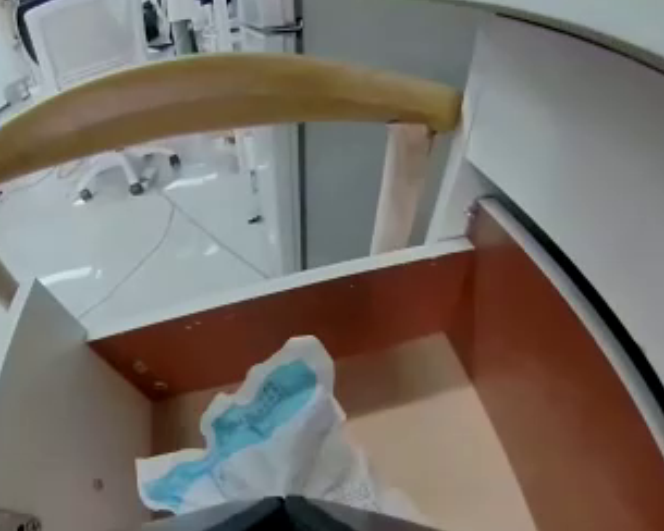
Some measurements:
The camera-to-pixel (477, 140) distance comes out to 17.8 centimeters.
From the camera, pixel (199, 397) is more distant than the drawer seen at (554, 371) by 8.5 centimeters.
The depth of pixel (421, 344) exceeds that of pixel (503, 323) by 7.4 centimeters.
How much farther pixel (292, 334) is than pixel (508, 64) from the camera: 9.4 centimeters.
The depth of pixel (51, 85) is 101.1 centimeters.
